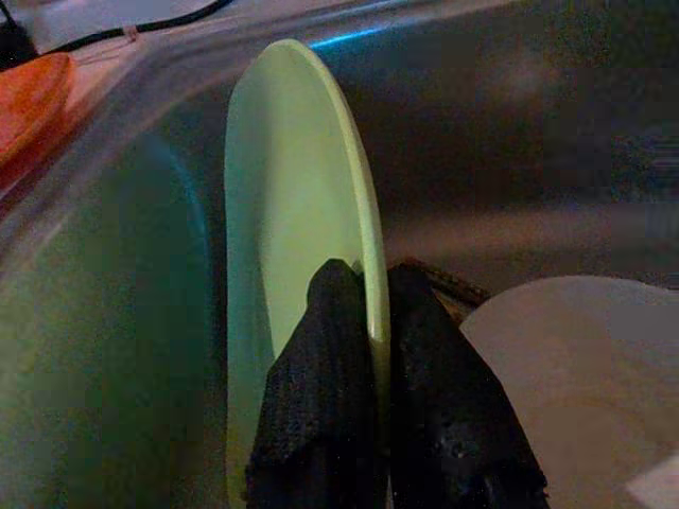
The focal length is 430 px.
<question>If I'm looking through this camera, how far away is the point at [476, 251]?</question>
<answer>Depth: 33.3 cm.</answer>
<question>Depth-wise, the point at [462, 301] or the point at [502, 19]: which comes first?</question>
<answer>The point at [502, 19] sits closer.</answer>
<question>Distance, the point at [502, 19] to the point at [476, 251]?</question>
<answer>I get 16.2 cm.</answer>
